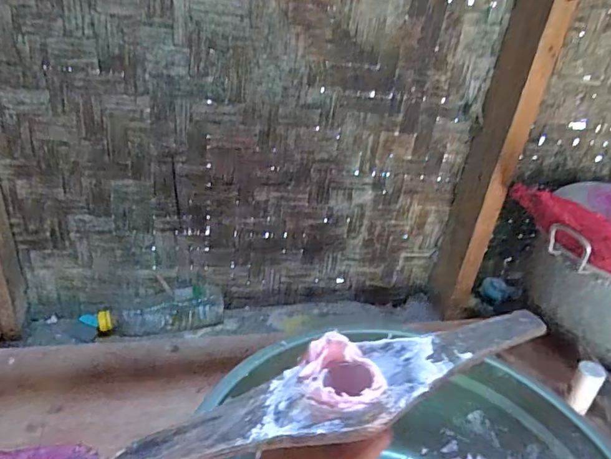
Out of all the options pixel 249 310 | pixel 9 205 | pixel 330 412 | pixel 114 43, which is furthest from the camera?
pixel 249 310

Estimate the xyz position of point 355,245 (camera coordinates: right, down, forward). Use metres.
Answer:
(0.102, 0.033, 0.991)

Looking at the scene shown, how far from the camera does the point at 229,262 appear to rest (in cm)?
96.0

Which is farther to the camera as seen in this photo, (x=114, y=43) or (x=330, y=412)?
(x=114, y=43)

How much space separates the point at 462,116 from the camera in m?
0.871

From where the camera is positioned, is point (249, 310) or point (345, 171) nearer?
point (345, 171)

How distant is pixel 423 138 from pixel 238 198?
359 millimetres

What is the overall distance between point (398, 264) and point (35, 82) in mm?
739

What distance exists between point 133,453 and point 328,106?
66.4 cm

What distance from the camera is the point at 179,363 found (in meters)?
0.736

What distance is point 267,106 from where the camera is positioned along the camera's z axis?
0.811m

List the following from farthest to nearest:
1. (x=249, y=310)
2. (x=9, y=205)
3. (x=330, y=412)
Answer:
(x=249, y=310) → (x=9, y=205) → (x=330, y=412)

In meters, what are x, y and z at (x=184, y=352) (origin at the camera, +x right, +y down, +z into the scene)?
(-0.190, 0.193, 0.763)

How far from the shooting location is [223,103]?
0.796m

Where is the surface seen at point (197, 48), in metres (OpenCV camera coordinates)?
(-0.165, -0.279, 0.744)

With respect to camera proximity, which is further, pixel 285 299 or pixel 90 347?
pixel 285 299

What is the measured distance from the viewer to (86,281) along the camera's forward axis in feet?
3.031

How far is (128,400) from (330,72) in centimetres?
58.6

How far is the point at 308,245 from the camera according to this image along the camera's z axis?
3.184ft

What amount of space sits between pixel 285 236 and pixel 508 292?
519 mm

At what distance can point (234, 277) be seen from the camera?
0.975 m

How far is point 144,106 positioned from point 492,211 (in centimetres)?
62.7

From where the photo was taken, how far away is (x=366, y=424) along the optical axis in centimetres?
28.4
